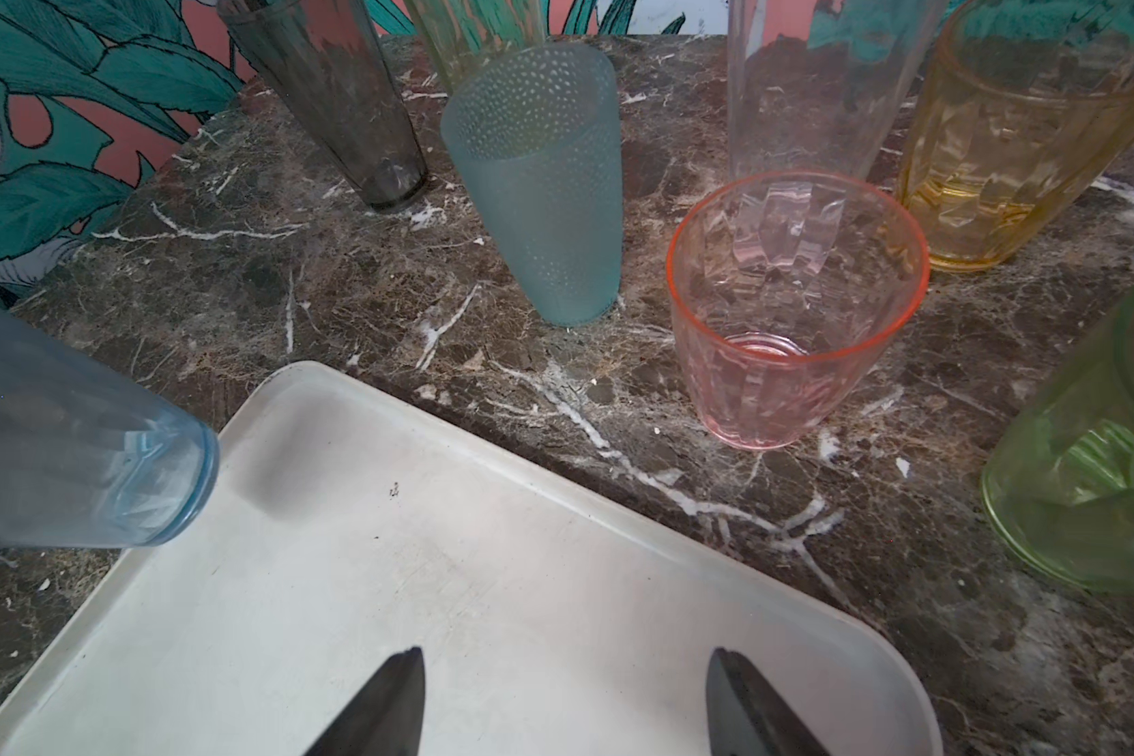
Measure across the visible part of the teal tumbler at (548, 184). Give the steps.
True size ≈ 7.1 cm
Edge pixels: (467, 189), (621, 181)
Size in the image = √((621 − 467)² + (189 − 181)²) = 154 px
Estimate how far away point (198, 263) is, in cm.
41.5
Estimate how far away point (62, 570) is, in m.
0.291
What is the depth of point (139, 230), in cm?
46.8
